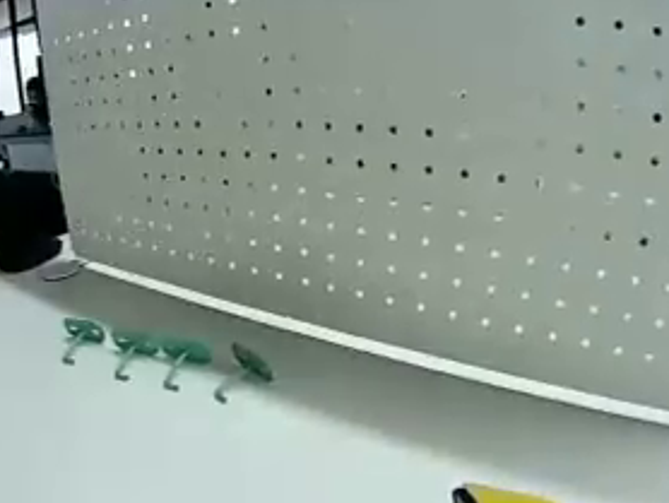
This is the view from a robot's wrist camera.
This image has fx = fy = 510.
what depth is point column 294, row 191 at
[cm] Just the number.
40.2
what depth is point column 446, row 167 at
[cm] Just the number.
33.8
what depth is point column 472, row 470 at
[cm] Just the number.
28.7
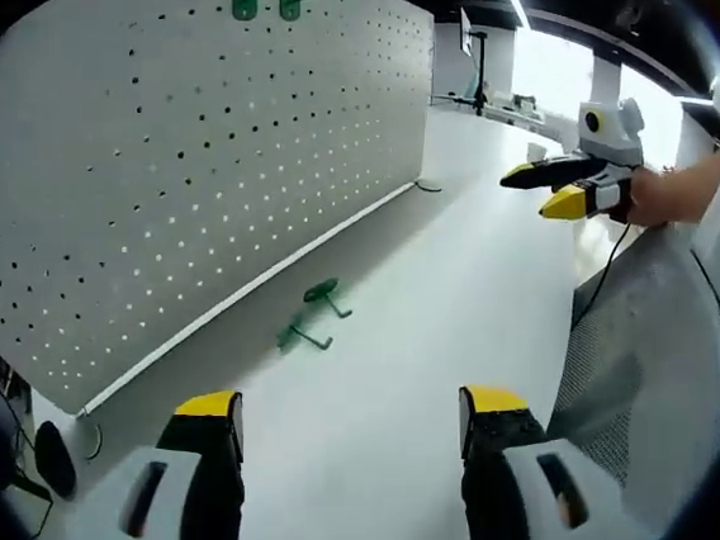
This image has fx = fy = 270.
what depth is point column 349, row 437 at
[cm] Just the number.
18.5
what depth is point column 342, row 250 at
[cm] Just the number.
36.4
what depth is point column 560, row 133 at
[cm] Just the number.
287.6
